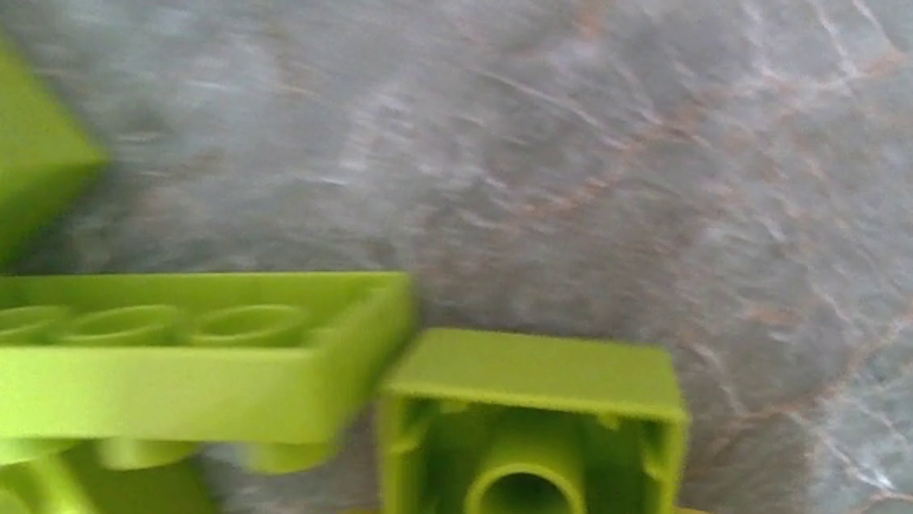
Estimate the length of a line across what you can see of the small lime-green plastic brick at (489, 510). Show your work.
True size ≈ 3.3 cm
Edge pixels: (383, 510), (673, 510)
Size in the image = 673 - 383 = 290 px
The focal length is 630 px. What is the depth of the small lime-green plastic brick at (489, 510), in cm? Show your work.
Distance = focal length · true size / size in the image = 630 · 3.3 / 290 = 7.2 cm
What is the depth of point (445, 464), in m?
0.08
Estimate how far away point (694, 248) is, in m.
0.08
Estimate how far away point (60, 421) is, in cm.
6.2
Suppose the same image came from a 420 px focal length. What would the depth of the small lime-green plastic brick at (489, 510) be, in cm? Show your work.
Distance = focal length · true size / size in the image = 420 · 3.3 / 290 = 4.8 cm
